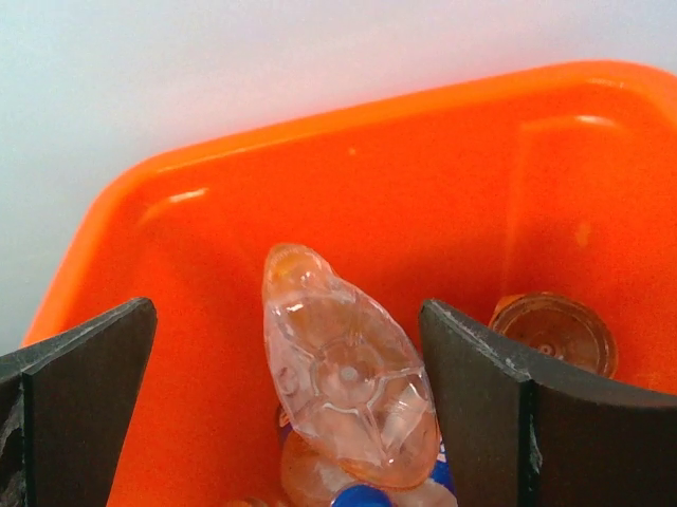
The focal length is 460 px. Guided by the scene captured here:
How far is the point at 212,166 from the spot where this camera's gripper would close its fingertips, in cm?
14.0

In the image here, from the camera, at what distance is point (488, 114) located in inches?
9.48

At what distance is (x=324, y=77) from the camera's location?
25.6 centimetres

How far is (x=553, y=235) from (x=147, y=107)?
0.840 ft

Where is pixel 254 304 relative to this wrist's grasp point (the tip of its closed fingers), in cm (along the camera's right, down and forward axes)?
(-4.6, 2.0, 18.9)

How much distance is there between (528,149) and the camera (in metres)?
0.25

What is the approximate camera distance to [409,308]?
0.35m

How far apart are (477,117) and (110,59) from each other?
20.3 cm

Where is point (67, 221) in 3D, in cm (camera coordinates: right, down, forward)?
(-20.0, -2.4, 32.2)

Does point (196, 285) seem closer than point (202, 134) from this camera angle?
No

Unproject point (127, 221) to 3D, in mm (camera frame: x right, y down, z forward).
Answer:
(-120, -18, 252)

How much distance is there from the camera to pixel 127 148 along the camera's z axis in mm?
283

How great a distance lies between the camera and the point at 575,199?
261 mm

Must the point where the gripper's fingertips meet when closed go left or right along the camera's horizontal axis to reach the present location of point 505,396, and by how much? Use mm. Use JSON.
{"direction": "right", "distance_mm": 48}

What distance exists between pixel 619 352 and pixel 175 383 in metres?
0.25

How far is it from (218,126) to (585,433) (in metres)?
0.26

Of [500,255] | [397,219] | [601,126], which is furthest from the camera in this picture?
[500,255]

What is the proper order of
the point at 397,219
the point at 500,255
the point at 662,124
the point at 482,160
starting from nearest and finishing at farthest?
the point at 662,124, the point at 482,160, the point at 397,219, the point at 500,255

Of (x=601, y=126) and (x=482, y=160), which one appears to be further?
(x=482, y=160)

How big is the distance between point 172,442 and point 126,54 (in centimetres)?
22.0

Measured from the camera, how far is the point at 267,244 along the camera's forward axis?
29.7 centimetres

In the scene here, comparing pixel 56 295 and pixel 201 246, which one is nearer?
pixel 56 295

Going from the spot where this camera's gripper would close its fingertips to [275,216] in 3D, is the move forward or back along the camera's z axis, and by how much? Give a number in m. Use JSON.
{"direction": "forward", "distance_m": 0.133}

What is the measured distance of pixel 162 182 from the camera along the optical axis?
0.26 meters

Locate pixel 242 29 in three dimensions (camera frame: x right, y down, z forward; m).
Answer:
(-0.051, -0.119, 0.239)

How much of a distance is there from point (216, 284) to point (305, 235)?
74mm

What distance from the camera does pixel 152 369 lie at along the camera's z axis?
0.827 ft
